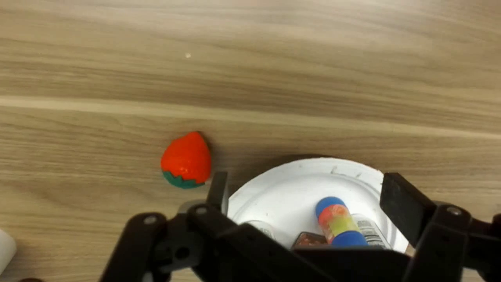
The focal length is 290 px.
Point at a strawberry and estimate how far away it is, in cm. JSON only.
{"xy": [187, 158], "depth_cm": 23.6}
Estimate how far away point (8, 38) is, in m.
0.227
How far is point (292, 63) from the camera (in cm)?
24.9
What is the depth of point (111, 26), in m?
0.228
